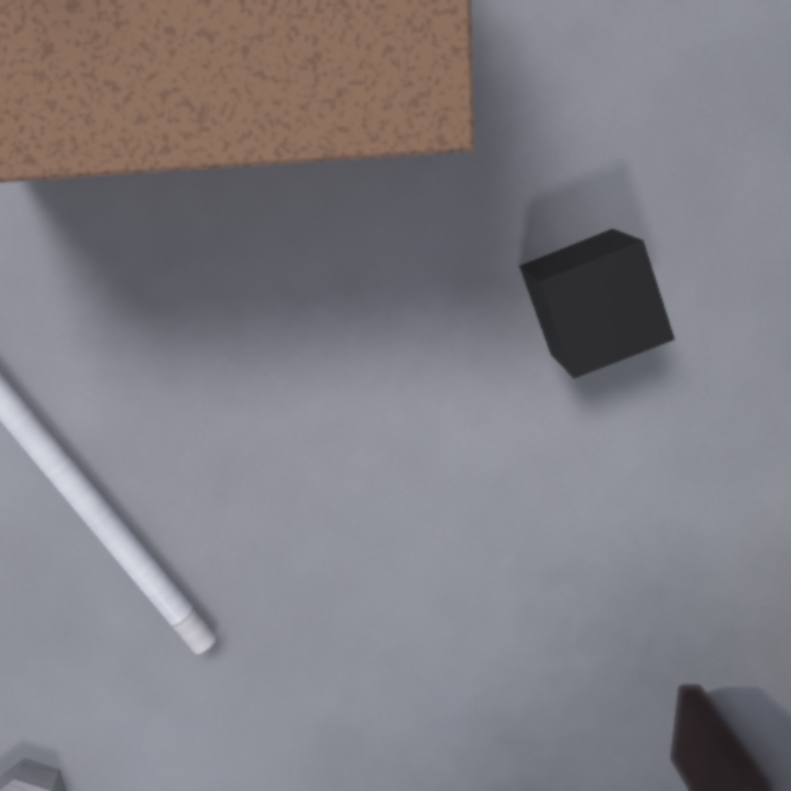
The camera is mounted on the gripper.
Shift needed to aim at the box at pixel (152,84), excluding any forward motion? left: 0.9 in; up: 2.3 in
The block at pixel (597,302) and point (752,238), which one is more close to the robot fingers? the block at pixel (597,302)
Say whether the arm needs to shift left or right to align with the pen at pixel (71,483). left
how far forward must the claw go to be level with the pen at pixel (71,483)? 6.8 in
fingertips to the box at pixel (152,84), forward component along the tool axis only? 3.8 in
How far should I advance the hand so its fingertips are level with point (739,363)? 6.8 in
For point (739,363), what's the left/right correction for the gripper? right: 4.7 in
